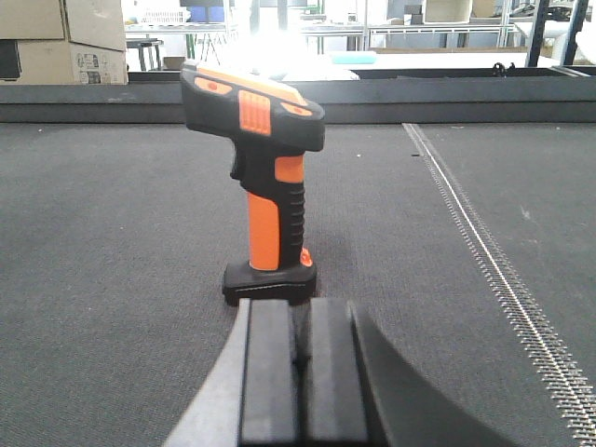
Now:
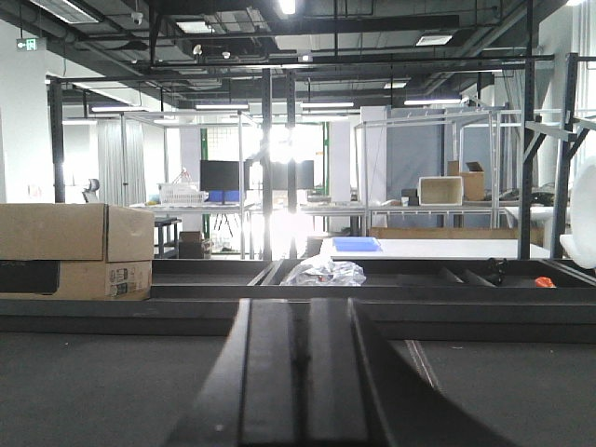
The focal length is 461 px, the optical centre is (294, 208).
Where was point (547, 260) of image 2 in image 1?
[556, 67]
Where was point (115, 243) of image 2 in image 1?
[77, 20]
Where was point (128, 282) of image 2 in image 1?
[101, 72]
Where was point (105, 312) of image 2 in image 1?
[77, 98]
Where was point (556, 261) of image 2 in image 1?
[565, 67]
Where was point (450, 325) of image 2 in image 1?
[452, 105]
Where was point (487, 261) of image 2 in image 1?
[493, 68]
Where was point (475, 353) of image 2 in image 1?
[476, 131]
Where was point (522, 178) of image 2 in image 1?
out of view
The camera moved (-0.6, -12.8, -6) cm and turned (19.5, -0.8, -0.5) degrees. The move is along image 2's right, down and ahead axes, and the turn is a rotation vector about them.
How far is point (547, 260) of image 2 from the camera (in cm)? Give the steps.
In image 1: (556, 67)
Lens distortion: small
Corrected for the turn = (556, 67) rotated by (-19.5, 0.8, 0.5) degrees = (554, 230)
Parallax in y = 230 - 260 = -30 px
Pixels from centre = 230 - 208 = 22 px
Depth = (focal length * move down - pixels from centre * move ahead) / parallax = (461 * (-12.8) - 22 * (-6)) / (-30) = (-5900.8 - (-132)) / (-30) = -5768.8 / (-30) = 192.3 cm
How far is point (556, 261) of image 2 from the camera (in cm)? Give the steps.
In image 1: (565, 67)
Lens distortion: small
Corrected for the turn = (565, 67) rotated by (-19.5, 0.8, 0.5) degrees = (563, 230)
Parallax in y = 230 - 261 = -31 px
Pixels from centre = 230 - 208 = 22 px
Depth = (focal length * move down - pixels from centre * move ahead) / parallax = (461 * (-12.8) - 22 * (-6)) / (-31) = (-5900.8 - (-132)) / (-31) = -5768.8 / (-31) = 186.1 cm
